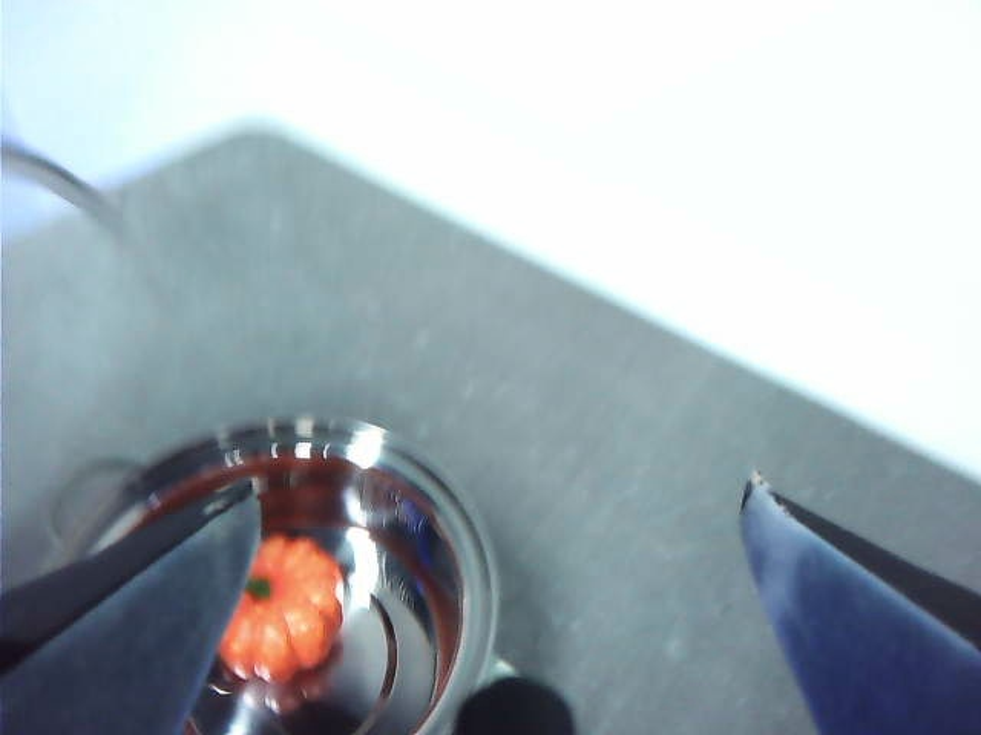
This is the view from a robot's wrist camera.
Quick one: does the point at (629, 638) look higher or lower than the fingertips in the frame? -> lower
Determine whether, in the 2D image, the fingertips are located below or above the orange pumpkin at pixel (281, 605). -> above
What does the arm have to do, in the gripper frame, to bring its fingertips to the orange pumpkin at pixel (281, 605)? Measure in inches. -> left by 4.9 inches, down by 7.7 inches and forward by 7.9 inches
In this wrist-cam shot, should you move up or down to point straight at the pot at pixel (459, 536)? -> down
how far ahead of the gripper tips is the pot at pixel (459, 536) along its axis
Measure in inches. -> 9.1 inches
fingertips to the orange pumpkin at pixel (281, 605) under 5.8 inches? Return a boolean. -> false
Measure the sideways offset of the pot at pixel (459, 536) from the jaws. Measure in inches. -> left by 1.0 inches
